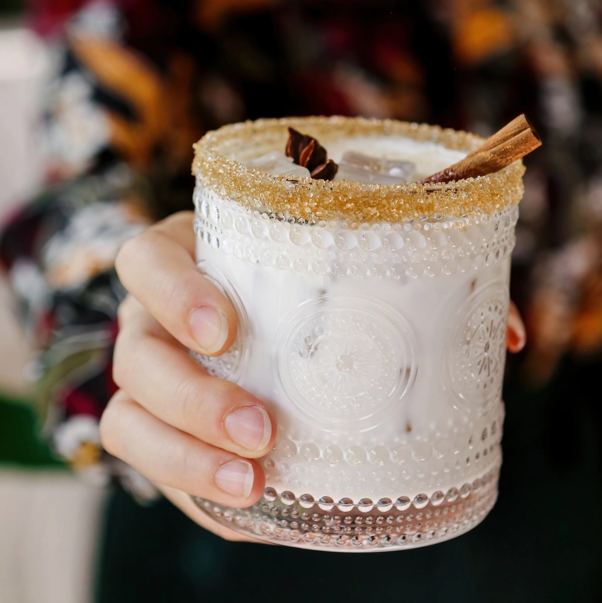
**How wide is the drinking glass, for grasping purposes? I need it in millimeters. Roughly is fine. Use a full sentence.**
From the image, the width of the drinking glass is estimated at 77 mm.

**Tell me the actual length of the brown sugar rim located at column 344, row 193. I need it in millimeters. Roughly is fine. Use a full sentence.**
The object referred to as the brown sugar rim located at column 344, row 193 is roughly 79 mm long.

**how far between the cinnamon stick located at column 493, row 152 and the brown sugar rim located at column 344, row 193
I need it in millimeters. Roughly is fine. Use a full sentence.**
From the cinnamon stick located at column 493, row 152 to the brown sugar rim located at column 344, row 193 it is 49 mm.

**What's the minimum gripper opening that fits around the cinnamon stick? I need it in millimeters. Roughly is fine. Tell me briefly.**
For the cinnamon stick, the width is 8 mm.

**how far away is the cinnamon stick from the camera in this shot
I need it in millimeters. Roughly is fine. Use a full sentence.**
The cinnamon stick lies at roughly 256 mm from the camera.

